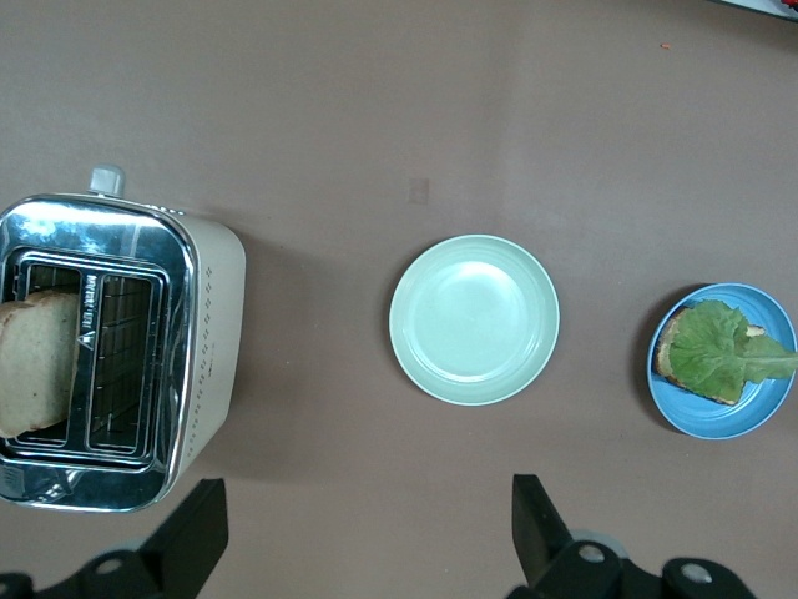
Prompt: To slide the toaster toward the centre of the photo, which side of it should you push on, right or left?
A. right
B. left
Response: B

Prompt: Sorting detections by x ascending, would the toaster come before or after an object sitting exactly at the image centre?
A. before
B. after
Response: A

